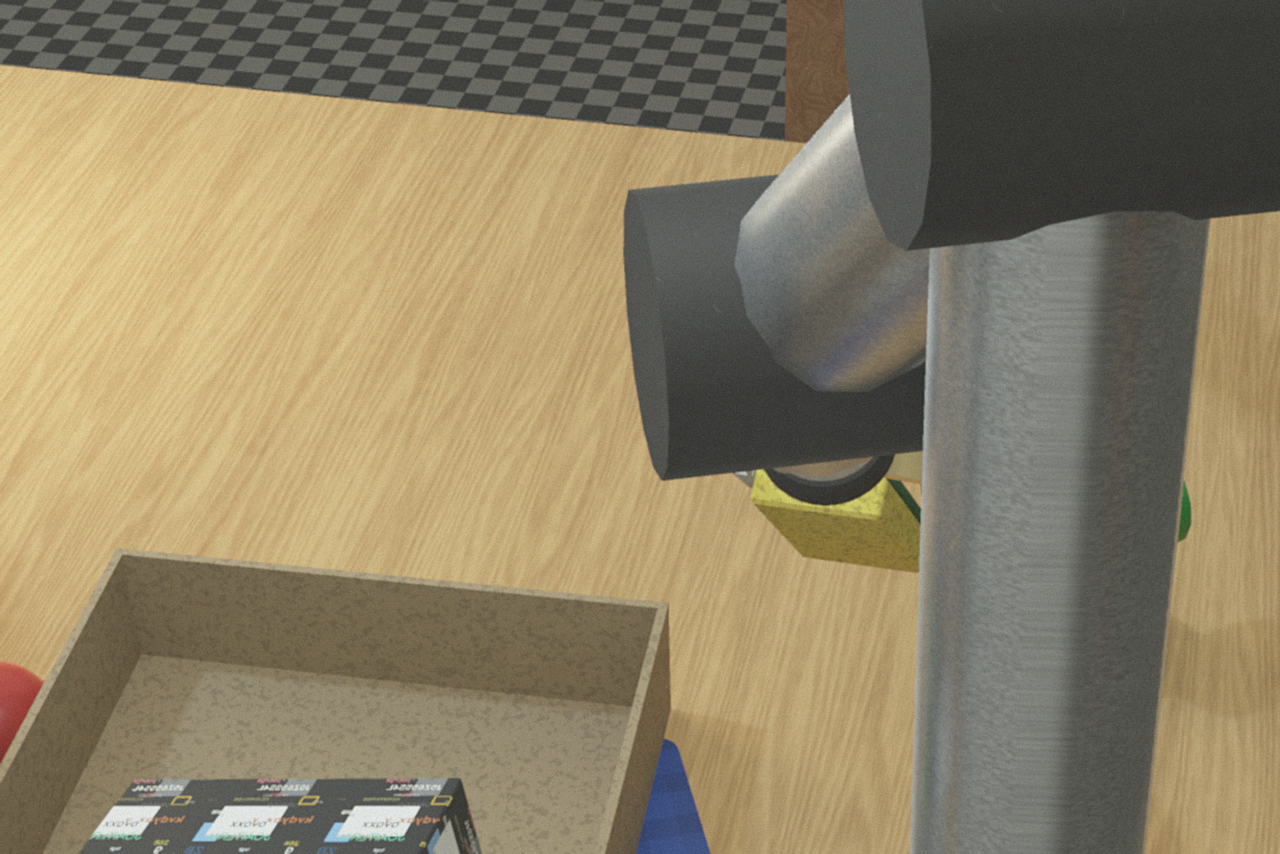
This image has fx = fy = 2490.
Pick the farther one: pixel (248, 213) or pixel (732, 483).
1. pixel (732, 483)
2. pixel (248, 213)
2

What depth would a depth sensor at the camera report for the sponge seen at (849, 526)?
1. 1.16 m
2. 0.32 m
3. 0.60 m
1

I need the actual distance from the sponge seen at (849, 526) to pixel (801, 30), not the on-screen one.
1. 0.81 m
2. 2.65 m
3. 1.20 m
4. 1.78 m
4

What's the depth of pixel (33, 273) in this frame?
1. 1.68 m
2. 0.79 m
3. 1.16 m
1

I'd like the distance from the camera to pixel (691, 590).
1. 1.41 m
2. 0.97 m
1

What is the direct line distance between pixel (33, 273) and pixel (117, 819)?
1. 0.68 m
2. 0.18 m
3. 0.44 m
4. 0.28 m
1

